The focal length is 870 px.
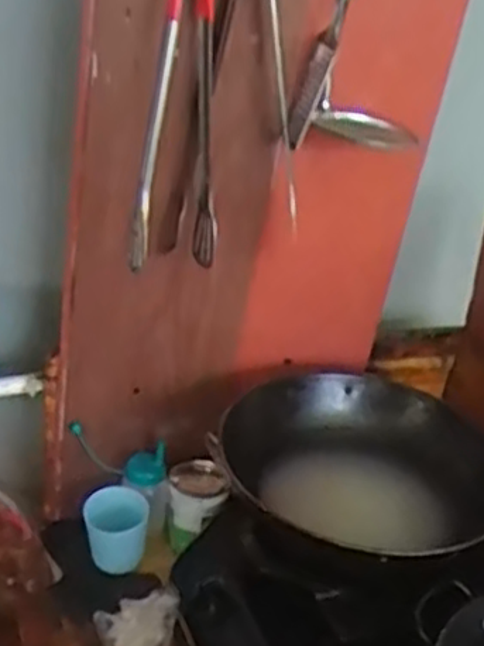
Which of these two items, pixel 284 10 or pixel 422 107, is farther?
pixel 422 107

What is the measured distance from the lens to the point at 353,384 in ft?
3.416

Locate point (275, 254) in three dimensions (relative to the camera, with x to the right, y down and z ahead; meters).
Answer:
(0.036, -0.073, 0.949)

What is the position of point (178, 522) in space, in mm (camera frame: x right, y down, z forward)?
(-77, 241, 1041)

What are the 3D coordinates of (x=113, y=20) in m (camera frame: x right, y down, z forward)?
(-0.109, -0.256, 0.771)

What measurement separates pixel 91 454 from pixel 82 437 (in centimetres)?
3.1

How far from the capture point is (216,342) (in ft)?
3.362

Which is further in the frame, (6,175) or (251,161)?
(6,175)

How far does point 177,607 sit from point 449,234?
1.925ft

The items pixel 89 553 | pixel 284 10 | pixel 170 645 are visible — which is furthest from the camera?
pixel 89 553

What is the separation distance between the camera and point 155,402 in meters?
1.058

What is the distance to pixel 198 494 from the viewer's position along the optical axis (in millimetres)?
1036

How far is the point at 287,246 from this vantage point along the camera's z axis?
939mm

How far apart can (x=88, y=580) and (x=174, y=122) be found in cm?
54.7

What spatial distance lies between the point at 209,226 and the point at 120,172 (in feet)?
0.381

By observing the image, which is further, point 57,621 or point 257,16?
point 57,621

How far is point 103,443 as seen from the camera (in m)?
1.063

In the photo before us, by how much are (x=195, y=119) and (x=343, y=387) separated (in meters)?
0.355

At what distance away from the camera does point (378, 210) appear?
93.8 cm

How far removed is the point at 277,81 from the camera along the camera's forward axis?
0.846m

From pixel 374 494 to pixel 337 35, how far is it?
455mm

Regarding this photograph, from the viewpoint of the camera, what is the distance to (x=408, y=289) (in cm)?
118.7

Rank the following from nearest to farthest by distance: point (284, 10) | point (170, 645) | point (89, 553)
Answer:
1. point (284, 10)
2. point (170, 645)
3. point (89, 553)
